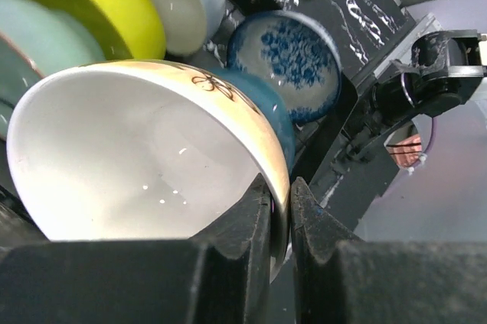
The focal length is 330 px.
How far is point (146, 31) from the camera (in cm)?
22.2
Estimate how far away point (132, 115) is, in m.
0.140
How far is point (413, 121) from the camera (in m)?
0.528
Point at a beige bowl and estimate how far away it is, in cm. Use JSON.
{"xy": [142, 144], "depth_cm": 15.1}
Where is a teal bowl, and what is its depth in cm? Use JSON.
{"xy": [29, 41], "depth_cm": 16.4}
